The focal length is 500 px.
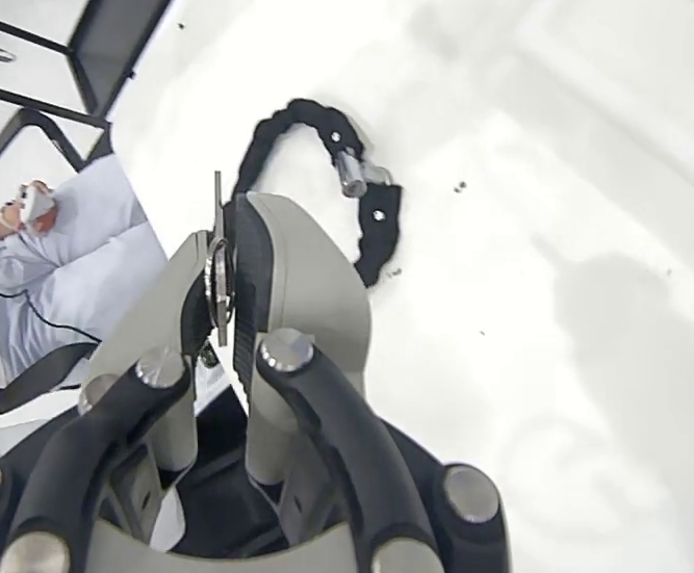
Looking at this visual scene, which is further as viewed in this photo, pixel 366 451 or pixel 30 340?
pixel 30 340

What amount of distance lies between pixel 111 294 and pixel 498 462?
60.5 cm

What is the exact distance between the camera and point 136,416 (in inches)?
2.98

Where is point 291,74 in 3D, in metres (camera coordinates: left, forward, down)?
(0.055, 0.478, -0.212)

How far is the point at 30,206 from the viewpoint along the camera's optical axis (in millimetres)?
763

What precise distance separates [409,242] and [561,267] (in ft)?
0.356

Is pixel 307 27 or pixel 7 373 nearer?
pixel 307 27

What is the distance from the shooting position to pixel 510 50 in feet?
1.199

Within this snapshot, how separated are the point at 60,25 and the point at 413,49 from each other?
248.5cm

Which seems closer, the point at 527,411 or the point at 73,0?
the point at 527,411

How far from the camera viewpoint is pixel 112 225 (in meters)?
0.780

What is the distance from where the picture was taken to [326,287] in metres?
0.103

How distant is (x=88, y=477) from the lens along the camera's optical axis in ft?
0.216

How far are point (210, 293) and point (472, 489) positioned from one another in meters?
0.062

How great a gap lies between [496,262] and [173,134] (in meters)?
0.418

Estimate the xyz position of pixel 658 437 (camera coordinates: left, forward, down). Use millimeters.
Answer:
(-173, 320, 84)

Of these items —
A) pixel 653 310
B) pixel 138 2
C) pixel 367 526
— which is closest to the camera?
pixel 367 526

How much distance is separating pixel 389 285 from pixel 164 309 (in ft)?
1.069

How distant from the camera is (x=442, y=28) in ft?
1.290

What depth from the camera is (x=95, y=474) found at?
2.65 inches

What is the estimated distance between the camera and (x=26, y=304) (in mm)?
780

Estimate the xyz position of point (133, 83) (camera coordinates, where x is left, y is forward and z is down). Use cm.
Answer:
(30.0, 63.5, -28.6)

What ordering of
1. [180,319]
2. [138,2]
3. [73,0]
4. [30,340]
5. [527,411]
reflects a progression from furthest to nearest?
[73,0] → [138,2] → [30,340] → [527,411] → [180,319]
